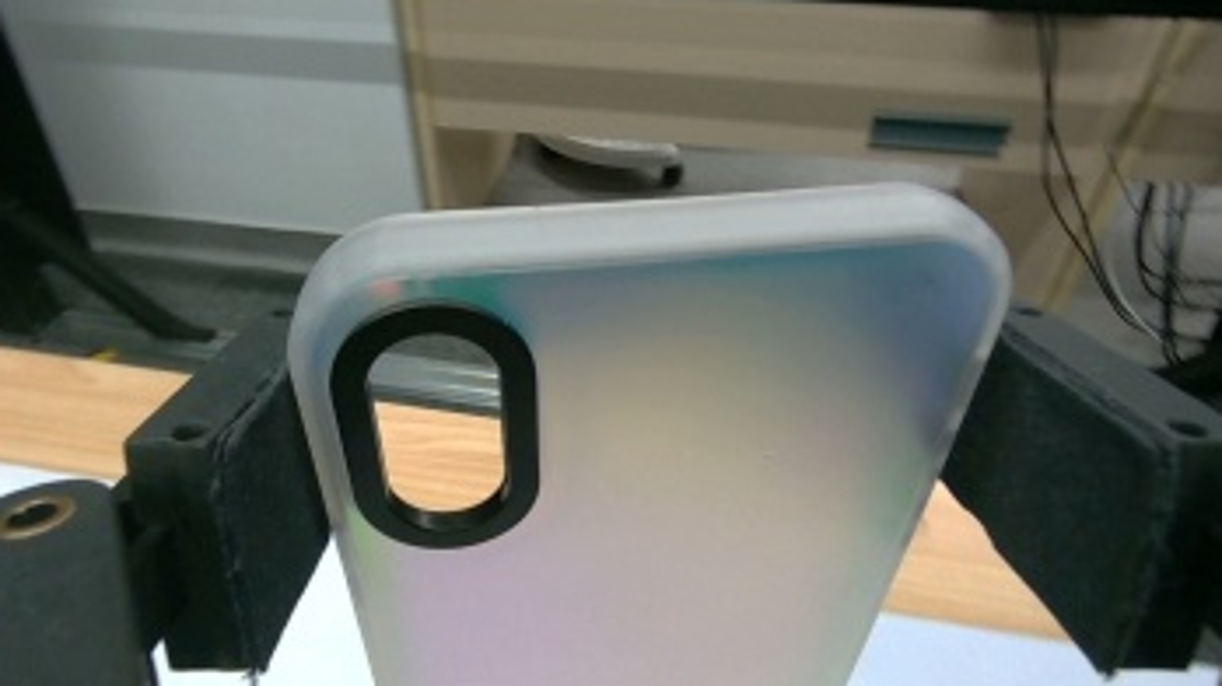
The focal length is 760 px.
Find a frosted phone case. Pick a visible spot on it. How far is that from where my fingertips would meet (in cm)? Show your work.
Where the fingertips would meet: at (639, 326), depth ≈ 11.2 cm
Frosted phone case: at (754, 330), depth ≈ 7.3 cm
Ahead = object depth − fingertip depth = 7.3 − 11.2 = -3.9 cm
Right of the fingertips ≈ 0.8 cm
Down from the fingertips ≈ -0.2 cm
Total distance = √(ahead² + right² + down²) = √((-3.9)² + 0.8² + (-0.2)²) = 4.0 cm
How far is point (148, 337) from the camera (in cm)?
147.2
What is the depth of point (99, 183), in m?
1.647
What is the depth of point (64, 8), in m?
1.405
